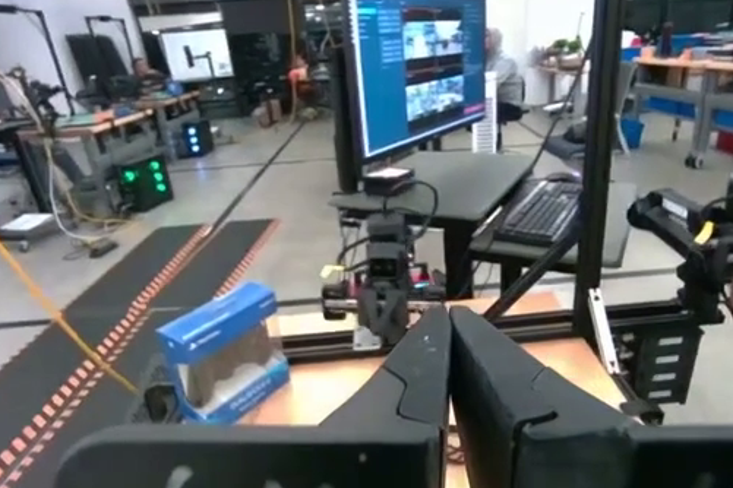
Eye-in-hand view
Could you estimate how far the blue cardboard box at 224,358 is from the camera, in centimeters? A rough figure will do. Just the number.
74
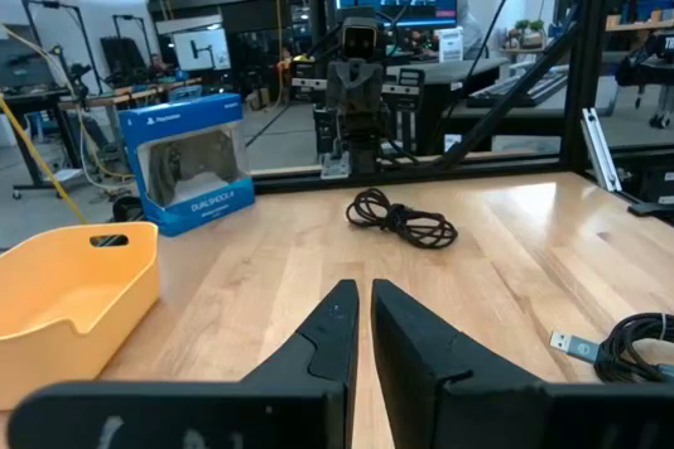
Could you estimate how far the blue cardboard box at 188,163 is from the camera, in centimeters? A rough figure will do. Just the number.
63
